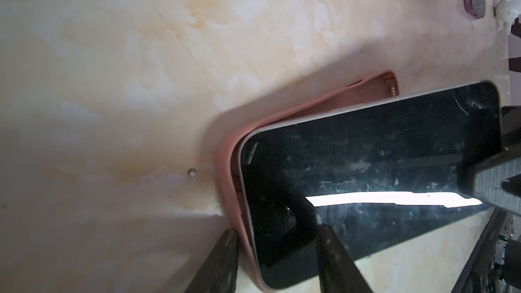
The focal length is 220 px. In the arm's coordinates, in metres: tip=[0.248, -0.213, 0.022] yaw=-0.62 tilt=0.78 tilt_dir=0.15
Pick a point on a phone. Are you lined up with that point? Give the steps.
Phone: pixel (360, 169)
Where the gripper would land if it went straight down: (272, 241)
Offset right in the image ≈ 0.038 m
Offset up in the image ≈ 0.028 m
Image right, in the arm's axes = (cos(yaw), sin(yaw)) = (cos(-0.62), sin(-0.62)) = (0.814, -0.581)
Image up, in the arm's axes = (-sin(yaw), cos(yaw)) = (0.581, 0.814)
Move = offset right × image right + offset up × image up = 0.038 × (0.814, -0.581) + 0.028 × (0.581, 0.814) = (0.047, 0.001) m
New position = tip + move = (0.248, -0.213) + (0.047, 0.001) = (0.295, -0.212) m
Distance to move = √(0.047² + 0.001²) = 0.047 m
Lined up (within 0.02 m)? 0.047 ≥ 0.02, so no
